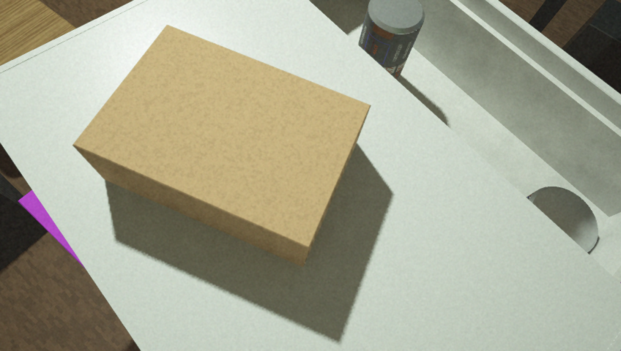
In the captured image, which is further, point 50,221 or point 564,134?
point 50,221

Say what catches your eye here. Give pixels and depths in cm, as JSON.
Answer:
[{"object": "can", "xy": [391, 32], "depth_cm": 45.6}, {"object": "box", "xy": [226, 142], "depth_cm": 29.6}]

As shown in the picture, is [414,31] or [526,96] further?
[526,96]

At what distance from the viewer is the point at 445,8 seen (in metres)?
0.519

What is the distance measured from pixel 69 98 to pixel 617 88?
7.875 ft

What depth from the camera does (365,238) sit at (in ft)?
1.110

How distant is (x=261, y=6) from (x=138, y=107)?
0.649ft

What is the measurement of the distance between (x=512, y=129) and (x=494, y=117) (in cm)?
2.8

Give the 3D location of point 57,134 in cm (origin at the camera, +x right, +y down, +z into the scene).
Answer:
(-21.8, -3.6, 35.4)

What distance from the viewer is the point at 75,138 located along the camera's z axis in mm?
354

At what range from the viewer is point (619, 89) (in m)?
2.007

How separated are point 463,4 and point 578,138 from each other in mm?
212

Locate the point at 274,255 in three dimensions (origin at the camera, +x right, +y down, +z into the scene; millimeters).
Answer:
(-29, 64, 326)

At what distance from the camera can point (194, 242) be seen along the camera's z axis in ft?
1.067

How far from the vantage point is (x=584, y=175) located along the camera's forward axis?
507 mm

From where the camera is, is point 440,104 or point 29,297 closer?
point 440,104

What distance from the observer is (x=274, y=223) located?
0.274 metres

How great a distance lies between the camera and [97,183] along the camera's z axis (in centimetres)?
33.9
